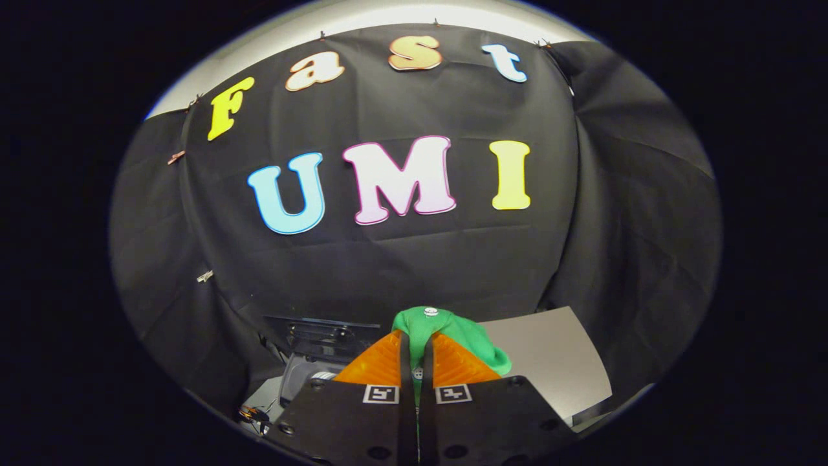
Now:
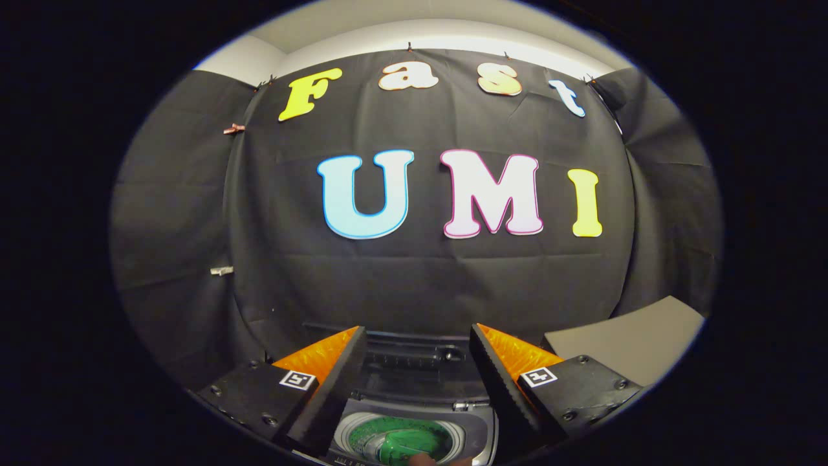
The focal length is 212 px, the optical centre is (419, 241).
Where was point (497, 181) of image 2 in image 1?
[401, 168]
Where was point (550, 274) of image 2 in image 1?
[467, 248]
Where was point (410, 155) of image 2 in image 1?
[318, 156]
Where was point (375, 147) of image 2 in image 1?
[288, 154]
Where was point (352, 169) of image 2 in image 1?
[274, 178]
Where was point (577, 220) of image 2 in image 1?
[498, 194]
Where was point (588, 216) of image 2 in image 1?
[512, 189]
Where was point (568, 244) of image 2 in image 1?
[489, 217]
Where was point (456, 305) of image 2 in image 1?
[382, 278]
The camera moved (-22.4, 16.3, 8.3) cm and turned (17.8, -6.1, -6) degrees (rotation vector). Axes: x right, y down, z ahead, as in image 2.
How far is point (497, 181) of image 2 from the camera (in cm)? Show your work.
Match in image 1: (401, 168)
Lens distortion: too large to triangulate
Depth ≈ 65.7 cm
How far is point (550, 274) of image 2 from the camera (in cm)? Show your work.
Match in image 1: (467, 248)
Lens distortion: too large to triangulate
Depth ≈ 66.9 cm
